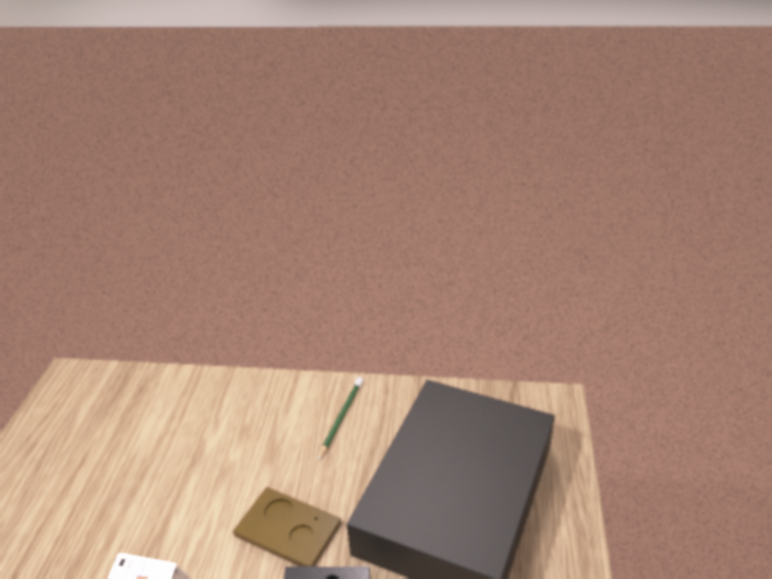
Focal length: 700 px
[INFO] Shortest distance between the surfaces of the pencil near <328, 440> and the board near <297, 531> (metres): 0.06
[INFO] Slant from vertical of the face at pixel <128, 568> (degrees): 74
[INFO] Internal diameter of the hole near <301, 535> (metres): 0.03
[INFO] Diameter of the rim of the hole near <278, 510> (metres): 0.03
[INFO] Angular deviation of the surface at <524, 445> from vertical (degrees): 90
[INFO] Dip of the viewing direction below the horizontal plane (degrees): 37
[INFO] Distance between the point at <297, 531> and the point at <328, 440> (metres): 0.13
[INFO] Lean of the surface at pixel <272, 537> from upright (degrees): 89
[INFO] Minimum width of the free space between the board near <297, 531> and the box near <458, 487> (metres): 0.03
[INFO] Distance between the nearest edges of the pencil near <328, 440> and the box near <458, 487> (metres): 0.09
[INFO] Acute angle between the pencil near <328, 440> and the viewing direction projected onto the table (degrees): 21
